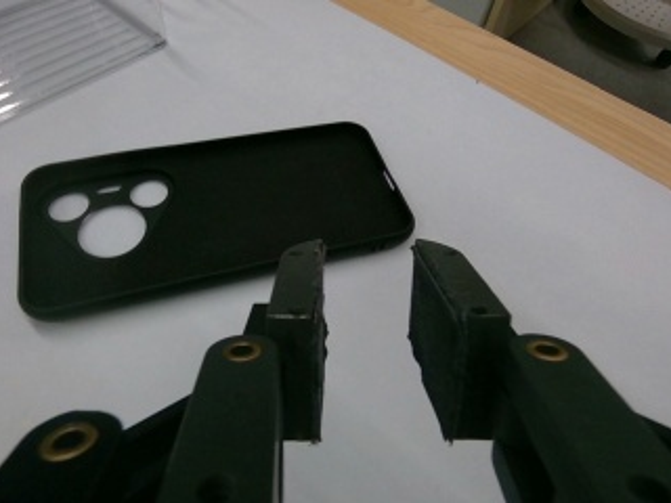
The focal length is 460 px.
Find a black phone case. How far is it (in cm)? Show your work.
Location: (271, 191)
Endpoints: (19, 248), (386, 172)
Size in pixels = √((386 - 19)² + (248 - 172)²) = 375 px
Real size ≈ 17.1 cm
Distance from the camera = focal length × real size / size in pixels = 460 × 17.1 / 375 = 21.0 cm
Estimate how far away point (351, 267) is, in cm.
20.5
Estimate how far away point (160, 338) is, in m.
0.179
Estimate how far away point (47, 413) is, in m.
0.160
